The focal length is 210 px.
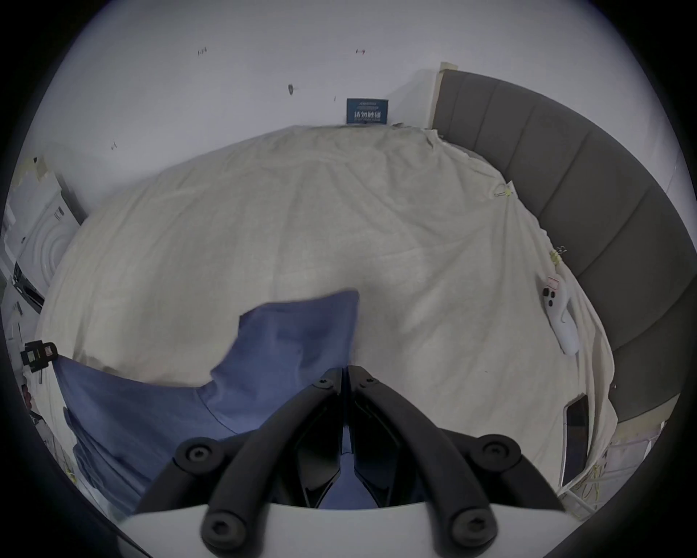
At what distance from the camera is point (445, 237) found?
29.4 centimetres

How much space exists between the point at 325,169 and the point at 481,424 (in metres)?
0.515

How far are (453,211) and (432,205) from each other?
39 mm

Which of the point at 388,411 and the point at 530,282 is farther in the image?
the point at 530,282

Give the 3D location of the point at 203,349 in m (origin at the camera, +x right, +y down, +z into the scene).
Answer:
(-0.182, 0.088, 0.207)

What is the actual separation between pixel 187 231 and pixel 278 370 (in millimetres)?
334

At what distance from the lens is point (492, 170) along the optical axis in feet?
1.262

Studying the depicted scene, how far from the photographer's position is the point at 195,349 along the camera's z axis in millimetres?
206

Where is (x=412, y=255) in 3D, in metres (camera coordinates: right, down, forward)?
(0.088, -0.033, 0.277)

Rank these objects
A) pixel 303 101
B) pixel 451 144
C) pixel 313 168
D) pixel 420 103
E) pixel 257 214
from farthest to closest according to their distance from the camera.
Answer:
1. pixel 420 103
2. pixel 303 101
3. pixel 451 144
4. pixel 313 168
5. pixel 257 214

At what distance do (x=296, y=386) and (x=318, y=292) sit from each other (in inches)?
4.47

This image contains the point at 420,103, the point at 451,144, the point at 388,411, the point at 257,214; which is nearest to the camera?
the point at 388,411

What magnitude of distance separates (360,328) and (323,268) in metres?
0.094

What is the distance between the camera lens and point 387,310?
238mm

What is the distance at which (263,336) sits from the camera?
215mm

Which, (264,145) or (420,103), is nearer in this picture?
(264,145)

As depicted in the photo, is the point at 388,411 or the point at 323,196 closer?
the point at 388,411

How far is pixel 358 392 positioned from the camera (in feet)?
0.254

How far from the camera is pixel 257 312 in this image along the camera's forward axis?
9.11 inches

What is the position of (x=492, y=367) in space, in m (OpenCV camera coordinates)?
(0.173, 0.106, 0.196)

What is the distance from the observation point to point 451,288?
250mm

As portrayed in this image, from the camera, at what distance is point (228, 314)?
23.4 cm

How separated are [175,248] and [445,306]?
1.501ft
